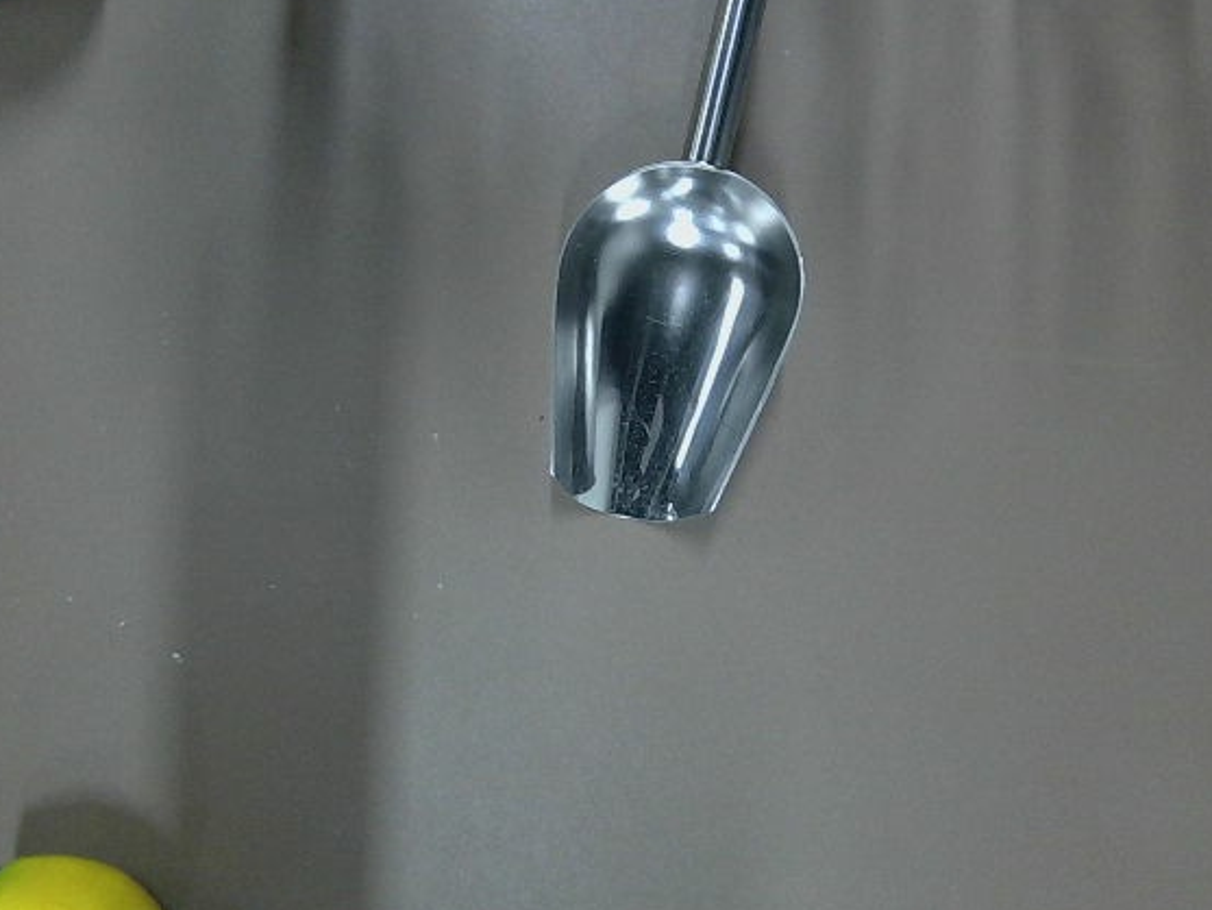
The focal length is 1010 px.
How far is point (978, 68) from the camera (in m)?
0.445
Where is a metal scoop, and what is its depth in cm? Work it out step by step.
Pixel: (679, 277)
Edge pixels: (582, 216), (786, 222)
Size in pixels = √((786 - 582)² + (222 - 216)²) = 204 px
Real size ≈ 8.0 cm
Depth = focal length × real size / size in pixels = 1010 × 8.0 / 204 = 39.6 cm
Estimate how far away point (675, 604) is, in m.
0.435
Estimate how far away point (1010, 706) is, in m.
0.439
